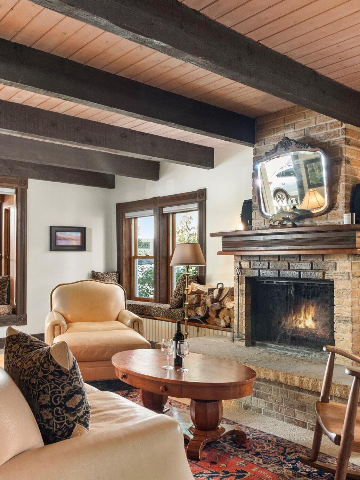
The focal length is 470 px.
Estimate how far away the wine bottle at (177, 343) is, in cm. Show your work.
Edges: (178, 320), (178, 369)
True size: about 32.5 cm
Size in pixels = 369 - 320 = 49 px
Distance from the camera = focal length * true size / size in pixels = 470 * 32.5 / 49 = 311.7 cm
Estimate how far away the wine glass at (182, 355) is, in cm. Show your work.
Edges: (182, 340), (182, 371)
True size: about 20.1 cm
Size in pixels = 371 - 340 = 31 px
Distance from the camera = focal length * true size / size in pixels = 470 * 20.1 / 31 = 304.7 cm
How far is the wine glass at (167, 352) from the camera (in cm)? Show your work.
Edges: (166, 339), (167, 369)
True size: about 21.4 cm
Size in pixels = sqrt((167 - 166)^2 + (369 - 339)^2) = 30 px
Distance from the camera = focal length * true size / size in pixels = 470 * 21.4 / 30 = 335.3 cm
